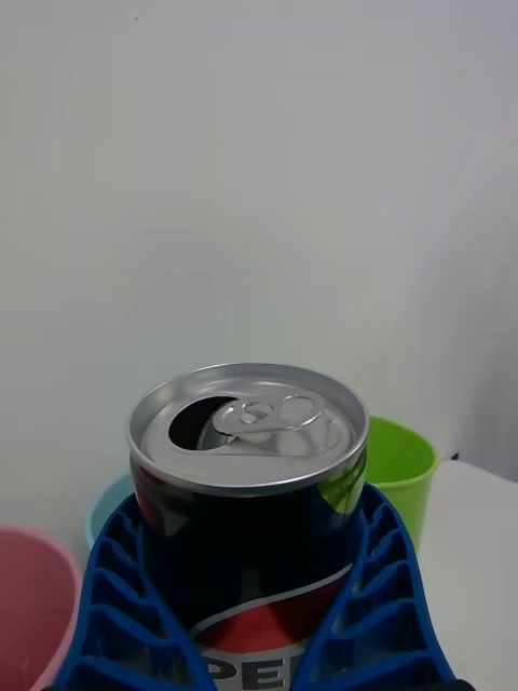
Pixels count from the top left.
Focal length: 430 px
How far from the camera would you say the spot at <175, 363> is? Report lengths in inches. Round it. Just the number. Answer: 17
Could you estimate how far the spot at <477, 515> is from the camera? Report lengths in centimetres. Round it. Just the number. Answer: 67
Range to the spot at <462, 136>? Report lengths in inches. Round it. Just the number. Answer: 25
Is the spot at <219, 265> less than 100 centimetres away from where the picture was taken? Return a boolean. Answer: true
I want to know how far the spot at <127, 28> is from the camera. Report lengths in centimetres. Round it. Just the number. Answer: 34
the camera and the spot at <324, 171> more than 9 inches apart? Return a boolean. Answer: true
